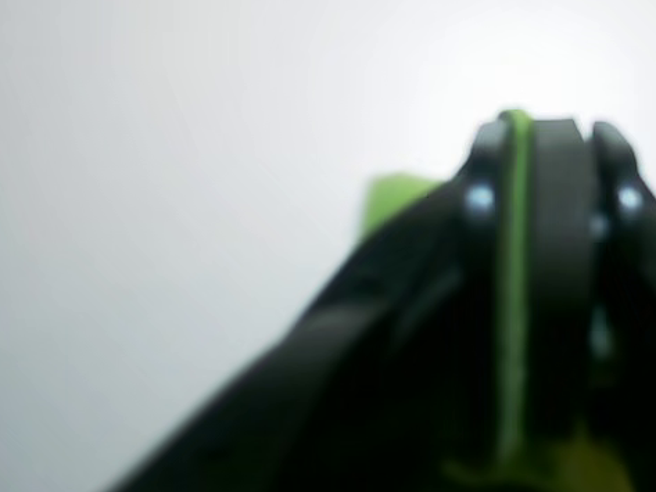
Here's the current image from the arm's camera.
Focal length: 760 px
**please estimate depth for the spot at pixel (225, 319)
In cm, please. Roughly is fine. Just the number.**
17

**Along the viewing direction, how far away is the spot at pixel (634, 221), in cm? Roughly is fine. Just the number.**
9

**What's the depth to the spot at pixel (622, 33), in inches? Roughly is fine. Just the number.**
7

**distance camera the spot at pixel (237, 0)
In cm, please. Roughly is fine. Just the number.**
20

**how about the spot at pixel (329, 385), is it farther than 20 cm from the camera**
No.

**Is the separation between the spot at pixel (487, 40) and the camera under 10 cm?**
No.

